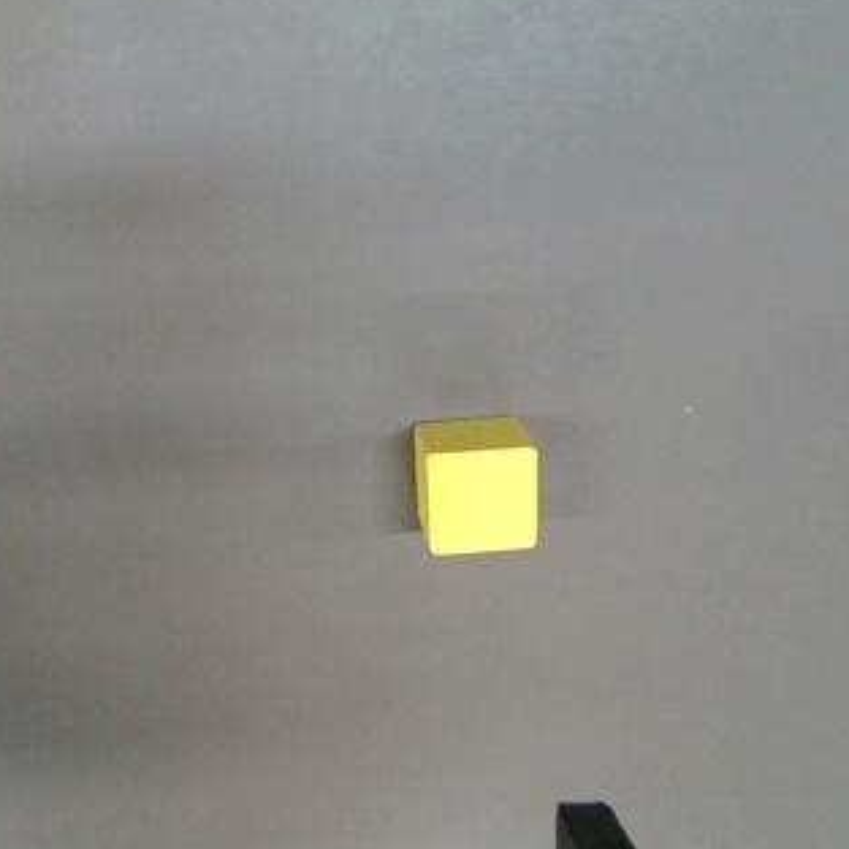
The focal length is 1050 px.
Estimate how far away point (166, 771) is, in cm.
57.2
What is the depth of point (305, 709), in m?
0.56
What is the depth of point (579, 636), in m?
0.55
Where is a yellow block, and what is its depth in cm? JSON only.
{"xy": [478, 467], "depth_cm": 47.0}
